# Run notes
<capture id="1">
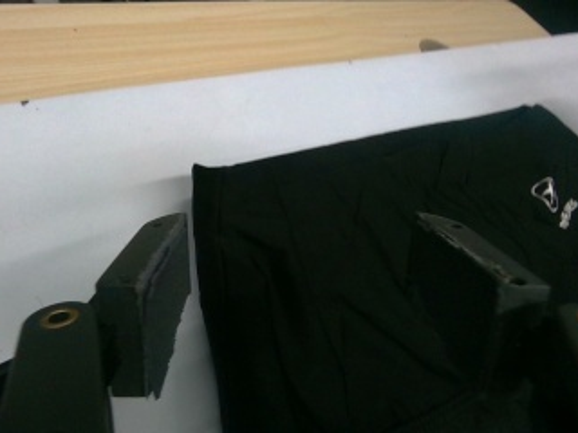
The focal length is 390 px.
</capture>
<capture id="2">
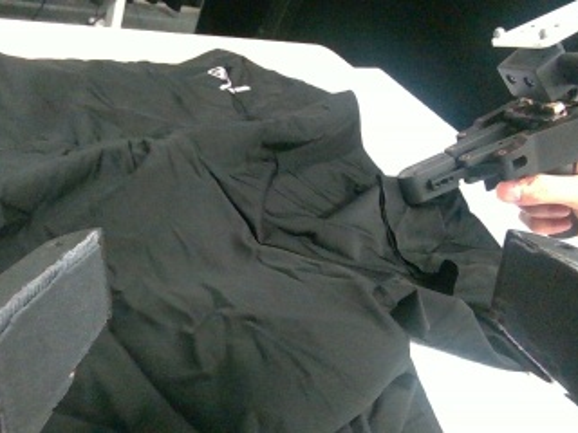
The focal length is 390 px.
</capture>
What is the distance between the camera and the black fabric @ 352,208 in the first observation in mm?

196

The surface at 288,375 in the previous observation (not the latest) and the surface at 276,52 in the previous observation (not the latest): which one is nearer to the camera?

surface at 288,375 in the previous observation (not the latest)

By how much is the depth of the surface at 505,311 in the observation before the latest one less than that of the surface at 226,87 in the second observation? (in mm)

265

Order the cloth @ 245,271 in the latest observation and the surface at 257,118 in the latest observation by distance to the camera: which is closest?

cloth @ 245,271 in the latest observation

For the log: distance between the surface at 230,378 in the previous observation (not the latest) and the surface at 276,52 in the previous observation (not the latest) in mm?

231

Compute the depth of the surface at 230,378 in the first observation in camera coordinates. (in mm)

137

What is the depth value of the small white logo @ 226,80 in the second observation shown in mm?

341

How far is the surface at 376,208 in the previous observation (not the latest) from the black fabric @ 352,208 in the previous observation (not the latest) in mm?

14

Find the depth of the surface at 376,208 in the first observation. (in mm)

201

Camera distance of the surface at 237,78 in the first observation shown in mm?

223

